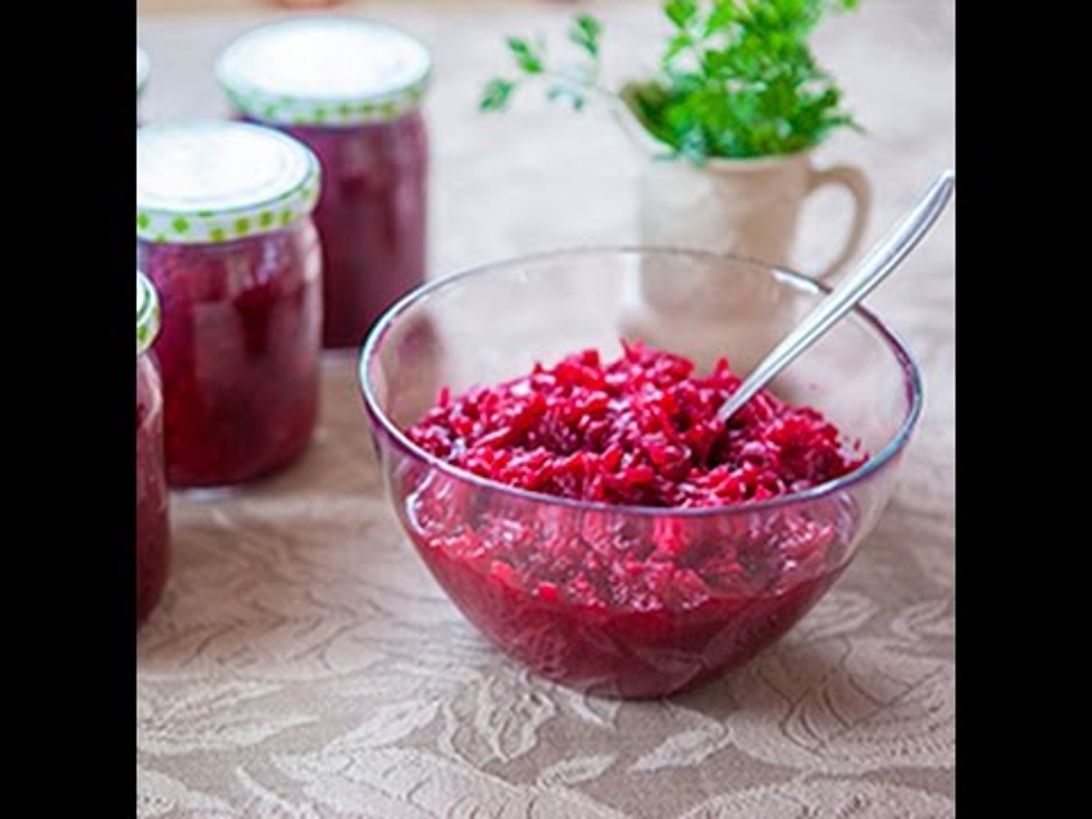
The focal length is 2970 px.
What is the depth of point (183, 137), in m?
1.20
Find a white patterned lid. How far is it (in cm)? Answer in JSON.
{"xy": [326, 71], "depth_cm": 126.3}
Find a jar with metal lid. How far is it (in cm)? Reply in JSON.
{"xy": [233, 294], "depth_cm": 115.4}
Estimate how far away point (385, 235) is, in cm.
127.0
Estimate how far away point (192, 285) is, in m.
1.15
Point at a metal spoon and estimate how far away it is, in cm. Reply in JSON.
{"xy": [849, 292], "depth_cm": 107.9}
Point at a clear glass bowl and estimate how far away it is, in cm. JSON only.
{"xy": [610, 540], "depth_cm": 100.5}
